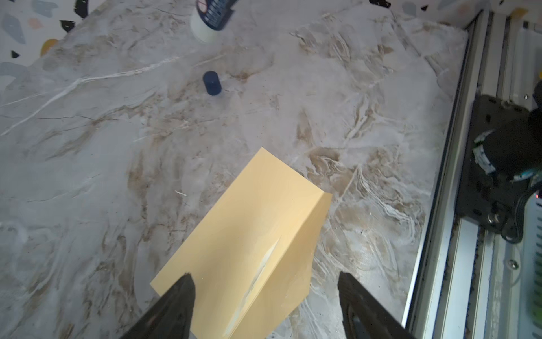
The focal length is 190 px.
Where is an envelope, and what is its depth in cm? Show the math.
Position in the image: (249, 229)
Endpoints: (204, 217), (304, 299)
Size in the image = sqrt((304 - 204)^2 + (299 - 217)^2) = 129 px
Actual size: about 15.5 cm
Distance from the camera = focal length * actual size / size in the image = 190 * 15.5 / 129 = 22.8 cm
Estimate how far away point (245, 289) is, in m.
0.23
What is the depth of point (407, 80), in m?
0.32
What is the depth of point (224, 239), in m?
0.24
